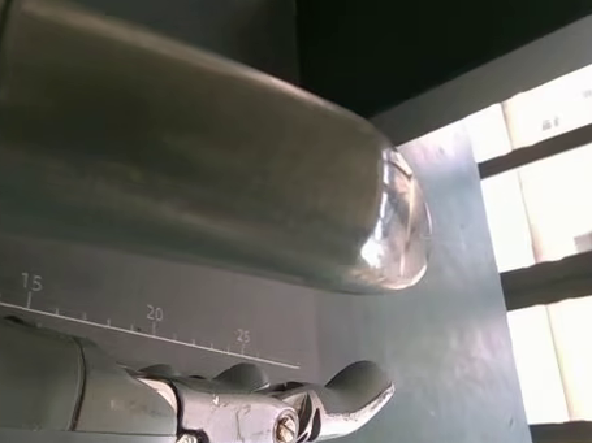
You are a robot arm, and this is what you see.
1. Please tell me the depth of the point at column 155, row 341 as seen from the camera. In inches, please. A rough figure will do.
~7 inches
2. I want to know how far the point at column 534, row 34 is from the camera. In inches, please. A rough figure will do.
~9 inches
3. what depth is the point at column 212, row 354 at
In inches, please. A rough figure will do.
~8 inches
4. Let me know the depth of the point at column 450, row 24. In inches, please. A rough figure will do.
~10 inches
